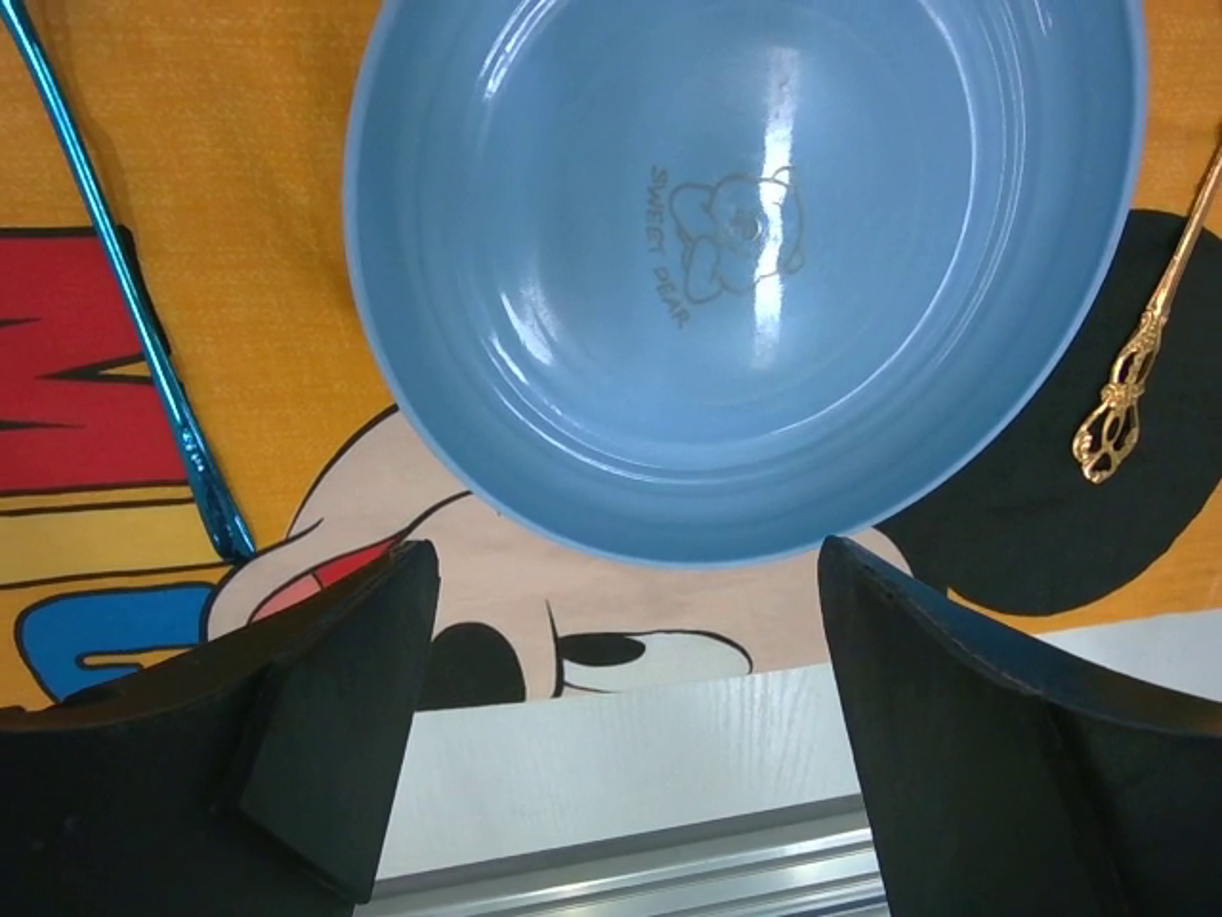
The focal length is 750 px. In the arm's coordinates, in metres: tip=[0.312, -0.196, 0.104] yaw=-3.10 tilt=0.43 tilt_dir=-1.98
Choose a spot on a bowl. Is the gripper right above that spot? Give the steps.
Bowl: at (745, 251)
Going straight down, the gripper lands at: (575, 399)
Error right in the picture ≈ 0.050 m
Error up in the picture ≈ 0.040 m
Picture right, in the arm's axes = (cos(yaw), sin(yaw)) = (cos(-3.10), sin(-3.10)) = (-0.999, -0.042)
Picture up, in the arm's axes = (-sin(yaw), cos(yaw)) = (0.042, -0.999)
Move = error right × picture right + error up × picture up = 0.050 × (-0.999, -0.042) + 0.040 × (0.042, -0.999) = (-0.048, -0.042) m
Goal = tip + move = (0.312, -0.196) + (-0.048, -0.042) = (0.264, -0.238) m
Length of the move = √((-0.048)² + (-0.042)²) = 0.064 m
Lined up (within 0.02 m)? 0.064 ≥ 0.02, so no
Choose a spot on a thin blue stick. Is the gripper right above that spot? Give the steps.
Thin blue stick: at (125, 287)
Going straight down, the gripper lands at: (575, 399)
Error right in the picture ≈ -0.112 m
Error up in the picture ≈ 0.041 m
Picture right, in the arm's axes = (cos(yaw), sin(yaw)) = (cos(-3.10), sin(-3.10)) = (-0.999, -0.042)
Picture up, in the arm's axes = (-sin(yaw), cos(yaw)) = (0.042, -0.999)
Move = error right × picture right + error up × picture up = -0.112 × (-0.999, -0.042) + 0.041 × (0.042, -0.999) = (0.114, -0.036) m
Goal = tip + move = (0.312, -0.196) + (0.114, -0.036) = (0.426, -0.232) m
Length of the move = √(0.114² + (-0.036)²) = 0.120 m
Lined up (within 0.02 m)? 0.120 ≥ 0.02, so no
